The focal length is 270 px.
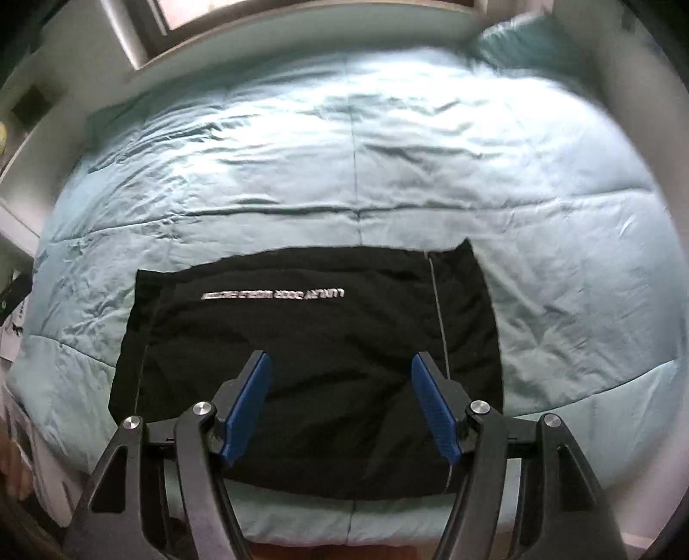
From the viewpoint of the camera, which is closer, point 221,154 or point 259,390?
point 259,390

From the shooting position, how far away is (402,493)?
20.1 centimetres

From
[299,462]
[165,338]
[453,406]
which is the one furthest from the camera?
[165,338]

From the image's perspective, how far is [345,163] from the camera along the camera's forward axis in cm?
44.3

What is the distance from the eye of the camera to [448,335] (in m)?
0.248

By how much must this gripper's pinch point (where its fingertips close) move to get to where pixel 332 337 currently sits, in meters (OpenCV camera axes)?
(-0.012, 0.014, 0.120)

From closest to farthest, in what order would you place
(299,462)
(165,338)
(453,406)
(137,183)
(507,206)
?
(453,406), (299,462), (165,338), (507,206), (137,183)

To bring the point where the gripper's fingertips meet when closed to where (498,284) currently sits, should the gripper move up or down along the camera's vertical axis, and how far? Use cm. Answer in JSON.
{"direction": "up", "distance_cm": 3.6}

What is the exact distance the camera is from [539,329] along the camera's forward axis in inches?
11.75

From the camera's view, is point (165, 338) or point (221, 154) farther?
point (221, 154)

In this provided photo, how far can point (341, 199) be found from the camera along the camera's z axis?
413 mm

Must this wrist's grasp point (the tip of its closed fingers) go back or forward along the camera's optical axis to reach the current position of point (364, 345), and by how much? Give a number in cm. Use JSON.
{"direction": "forward", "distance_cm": 11.7}

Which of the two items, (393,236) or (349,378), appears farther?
(393,236)

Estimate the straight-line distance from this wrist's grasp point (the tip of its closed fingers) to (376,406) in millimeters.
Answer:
132

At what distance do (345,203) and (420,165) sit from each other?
0.158 meters

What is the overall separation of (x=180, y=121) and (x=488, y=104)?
2.708 feet

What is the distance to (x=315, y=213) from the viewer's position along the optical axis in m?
0.409

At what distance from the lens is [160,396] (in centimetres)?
23.5

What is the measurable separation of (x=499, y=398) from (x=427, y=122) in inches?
20.34

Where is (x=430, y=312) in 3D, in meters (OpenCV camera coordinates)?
(0.090, 0.029, 0.260)

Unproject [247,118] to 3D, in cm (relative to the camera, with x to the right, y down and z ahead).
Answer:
(-23.6, -41.0, 52.7)

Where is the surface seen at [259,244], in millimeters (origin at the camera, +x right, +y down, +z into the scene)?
(-132, -62, 396)

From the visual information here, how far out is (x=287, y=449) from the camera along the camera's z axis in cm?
22.1

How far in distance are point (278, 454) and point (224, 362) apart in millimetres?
110

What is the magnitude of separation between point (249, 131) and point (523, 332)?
667 millimetres

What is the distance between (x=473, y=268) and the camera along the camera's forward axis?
0.270m

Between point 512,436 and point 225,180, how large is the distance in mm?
557
